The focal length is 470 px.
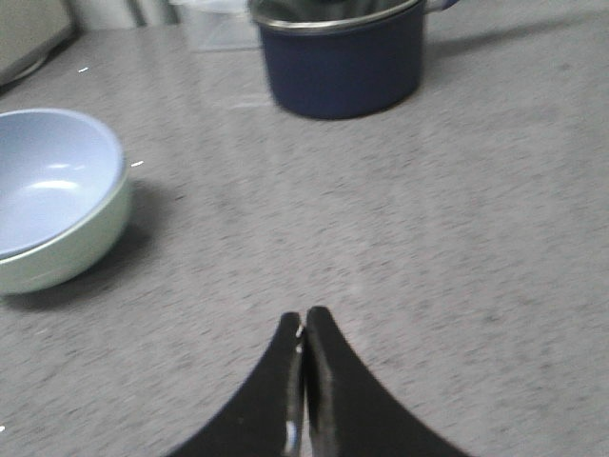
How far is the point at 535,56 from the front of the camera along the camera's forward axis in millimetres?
478

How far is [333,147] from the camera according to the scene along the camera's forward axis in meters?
0.410

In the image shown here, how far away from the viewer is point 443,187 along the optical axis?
352 millimetres

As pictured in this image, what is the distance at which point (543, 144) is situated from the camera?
372mm

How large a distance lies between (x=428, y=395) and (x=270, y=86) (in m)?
0.333

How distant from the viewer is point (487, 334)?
0.258 metres

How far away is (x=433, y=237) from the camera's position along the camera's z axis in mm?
316

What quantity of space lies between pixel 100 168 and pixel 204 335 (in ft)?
0.522

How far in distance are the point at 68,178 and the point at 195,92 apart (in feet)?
0.665

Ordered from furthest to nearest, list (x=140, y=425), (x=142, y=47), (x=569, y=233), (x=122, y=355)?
(x=142, y=47), (x=569, y=233), (x=122, y=355), (x=140, y=425)

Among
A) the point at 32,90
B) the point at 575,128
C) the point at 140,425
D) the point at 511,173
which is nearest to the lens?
the point at 140,425

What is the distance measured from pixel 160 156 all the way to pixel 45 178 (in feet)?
0.332

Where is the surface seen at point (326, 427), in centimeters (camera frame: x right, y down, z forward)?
(0.4, 3.1, 6.9)

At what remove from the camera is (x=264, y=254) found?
0.326 meters

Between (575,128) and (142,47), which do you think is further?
(142,47)

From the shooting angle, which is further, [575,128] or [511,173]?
[575,128]

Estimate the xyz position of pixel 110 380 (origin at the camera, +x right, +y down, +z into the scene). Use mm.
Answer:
(-109, 93, 270)

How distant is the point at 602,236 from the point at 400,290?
0.436 ft

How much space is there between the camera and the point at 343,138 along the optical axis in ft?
1.372

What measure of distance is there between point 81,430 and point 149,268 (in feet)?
0.368

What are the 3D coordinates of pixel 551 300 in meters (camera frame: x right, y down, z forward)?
(0.141, 0.047, 0.268)

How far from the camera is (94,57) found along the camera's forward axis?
0.650m
